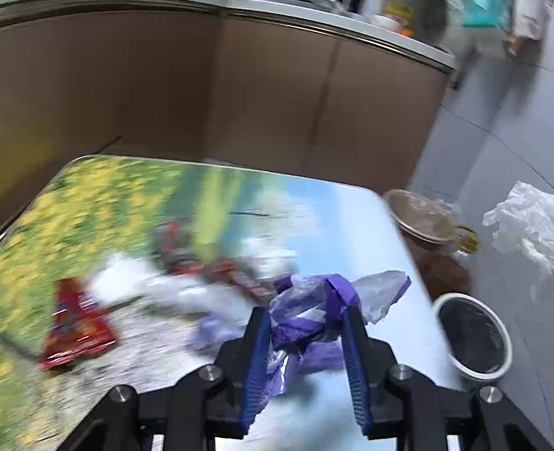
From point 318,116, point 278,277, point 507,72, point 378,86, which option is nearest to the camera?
point 278,277

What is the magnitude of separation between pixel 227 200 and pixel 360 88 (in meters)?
0.856

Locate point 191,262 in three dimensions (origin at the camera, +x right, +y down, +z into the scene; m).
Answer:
(-0.091, 0.038, 0.311)

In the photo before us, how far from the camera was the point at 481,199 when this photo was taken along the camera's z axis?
838 mm

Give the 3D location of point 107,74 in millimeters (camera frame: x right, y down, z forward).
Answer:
(-364, -317, 505)

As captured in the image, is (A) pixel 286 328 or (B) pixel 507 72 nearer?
(A) pixel 286 328

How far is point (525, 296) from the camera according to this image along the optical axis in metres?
0.538

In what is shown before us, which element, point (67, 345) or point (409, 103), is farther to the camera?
point (409, 103)

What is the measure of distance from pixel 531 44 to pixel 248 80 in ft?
3.465

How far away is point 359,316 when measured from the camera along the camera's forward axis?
0.105 meters

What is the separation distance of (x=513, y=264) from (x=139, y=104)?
1069 millimetres

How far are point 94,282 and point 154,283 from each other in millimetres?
76

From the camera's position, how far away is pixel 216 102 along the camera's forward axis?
1.169 meters

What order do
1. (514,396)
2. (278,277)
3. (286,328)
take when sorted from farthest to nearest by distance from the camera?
(514,396)
(278,277)
(286,328)

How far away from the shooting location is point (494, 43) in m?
0.622

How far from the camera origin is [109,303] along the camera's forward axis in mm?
264

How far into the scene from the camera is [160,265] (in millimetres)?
321

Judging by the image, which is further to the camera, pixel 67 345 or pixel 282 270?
pixel 282 270

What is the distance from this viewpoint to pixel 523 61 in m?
0.631

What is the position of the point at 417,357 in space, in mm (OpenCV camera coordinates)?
(147, 140, 273)

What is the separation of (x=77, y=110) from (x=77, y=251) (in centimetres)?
32.7

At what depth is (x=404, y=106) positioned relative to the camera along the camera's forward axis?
40.73 inches

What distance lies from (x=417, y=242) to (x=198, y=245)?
694 millimetres
